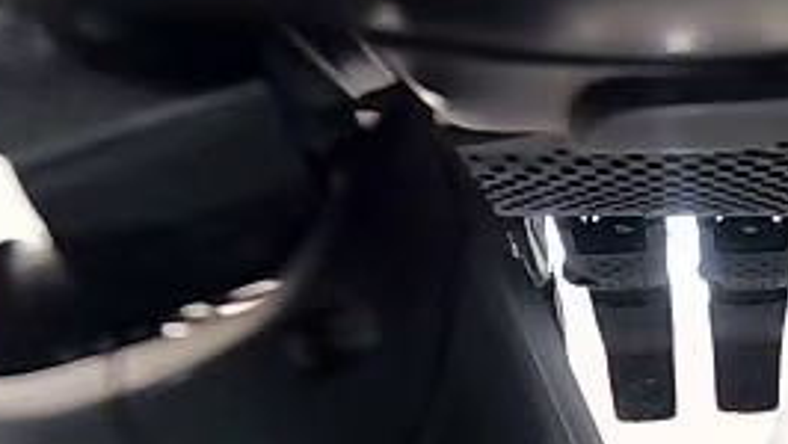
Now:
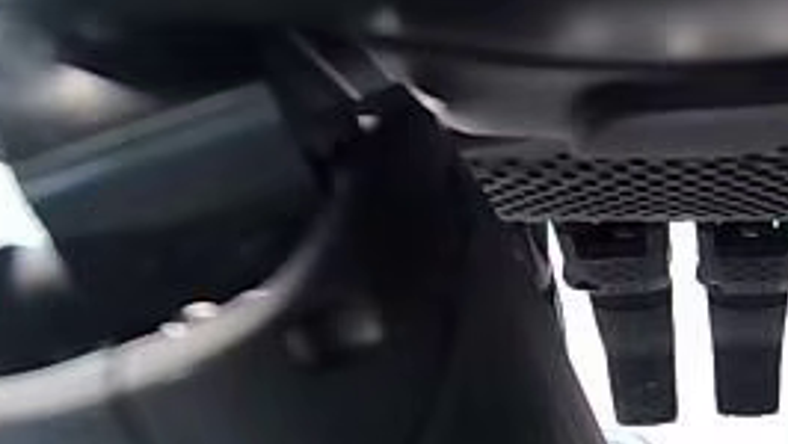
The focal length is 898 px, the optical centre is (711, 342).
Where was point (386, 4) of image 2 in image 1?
on the gripper
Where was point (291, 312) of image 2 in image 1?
on the gripper
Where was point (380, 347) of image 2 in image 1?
on the gripper
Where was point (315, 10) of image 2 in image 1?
on the gripper
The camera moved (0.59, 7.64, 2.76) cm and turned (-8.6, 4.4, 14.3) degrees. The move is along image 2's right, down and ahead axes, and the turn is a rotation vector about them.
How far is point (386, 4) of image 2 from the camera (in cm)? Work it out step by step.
Same point in image 1: it moves with the camera, so can't triangulate
Depth by eye ≈ 4.9 cm
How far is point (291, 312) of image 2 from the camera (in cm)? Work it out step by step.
Same point in image 1: it moves with the camera, so can't triangulate
Depth by eye ≈ 5.0 cm
